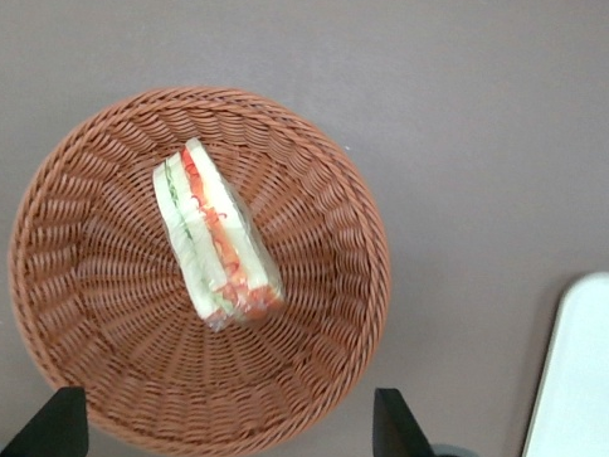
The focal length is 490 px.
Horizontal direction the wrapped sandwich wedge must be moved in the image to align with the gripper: right.
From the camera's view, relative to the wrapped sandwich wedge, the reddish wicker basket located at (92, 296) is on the left.
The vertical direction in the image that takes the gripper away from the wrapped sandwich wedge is down.
